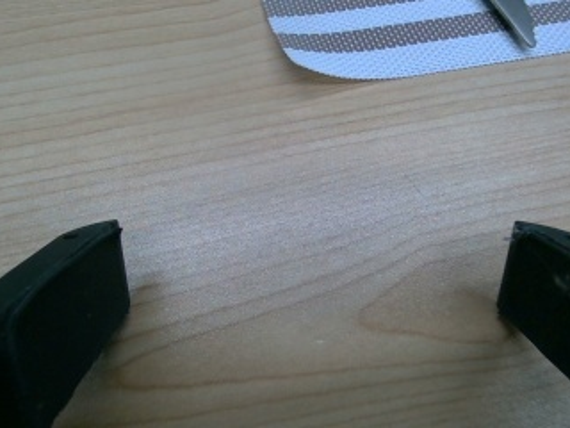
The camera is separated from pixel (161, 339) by 9.1 cm.
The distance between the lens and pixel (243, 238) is 10.3 cm.
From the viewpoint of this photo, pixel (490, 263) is 10.3 cm away.
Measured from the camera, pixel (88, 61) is 12.8 cm away.
